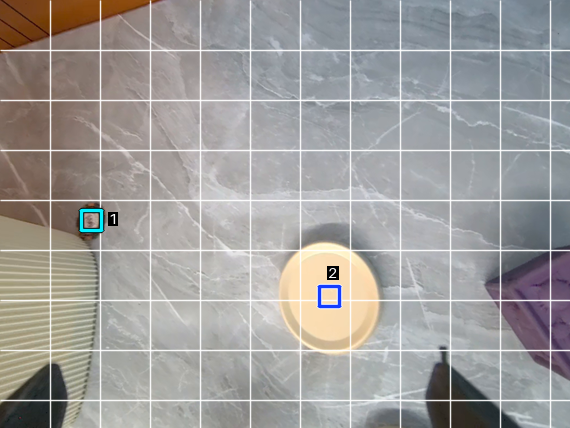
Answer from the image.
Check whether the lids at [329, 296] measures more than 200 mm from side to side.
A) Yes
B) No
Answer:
B)
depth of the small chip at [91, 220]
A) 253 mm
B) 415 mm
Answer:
B)
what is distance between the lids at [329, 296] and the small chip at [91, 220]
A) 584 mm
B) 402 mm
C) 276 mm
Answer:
C)
